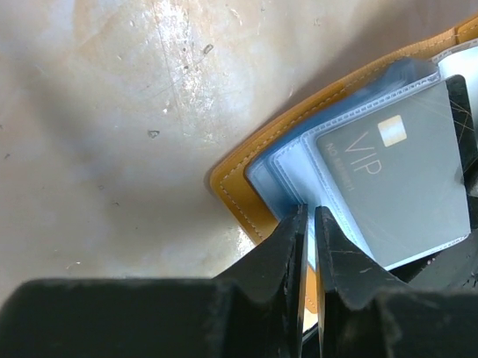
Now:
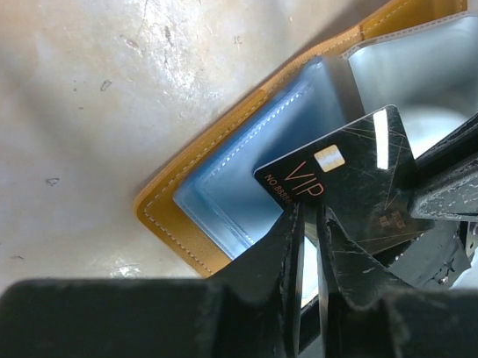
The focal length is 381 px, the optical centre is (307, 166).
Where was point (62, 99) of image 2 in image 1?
[173, 57]
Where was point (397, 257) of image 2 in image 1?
[430, 261]
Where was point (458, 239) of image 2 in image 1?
out of view
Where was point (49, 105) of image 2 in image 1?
[162, 61]
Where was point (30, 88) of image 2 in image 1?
[150, 42]
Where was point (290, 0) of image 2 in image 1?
out of view
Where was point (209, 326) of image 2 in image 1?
on the gripper
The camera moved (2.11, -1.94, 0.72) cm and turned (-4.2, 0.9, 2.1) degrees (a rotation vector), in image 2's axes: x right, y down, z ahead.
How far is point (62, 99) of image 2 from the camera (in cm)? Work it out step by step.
Same point in image 1: (173, 57)
Lens distortion: small
With the camera's turn undone = (173, 57) rotated by (4.2, -0.9, -2.1) degrees = (158, 31)
Parallax in x = 158 - 62 = 96 px
Pixels from centre = 158 - 307 = -149 px
Depth = (focal length * move right - pixels from centre * move ahead) / parallax = (381 * 2.11 - (-149) * 0.72) / 96 = (803.91 - (-107.28)) / 96 = 911.19 / 96 = 9.5 cm
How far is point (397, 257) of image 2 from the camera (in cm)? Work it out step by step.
Same point in image 1: (430, 261)
Lens distortion: small
With the camera's turn undone = (430, 261) rotated by (4.2, -0.9, -2.1) degrees = (424, 227)
Parallax in y = 227 - 257 = -30 px
Pixels from centre = 227 - 166 = 61 px
Depth = (focal length * move down - pixels from centre * move ahead) / parallax = (381 * (-1.94) - 61 * 0.72) / (-30) = (-739.14 - 43.92) / (-30) = -783.06 / (-30) = 26.1 cm
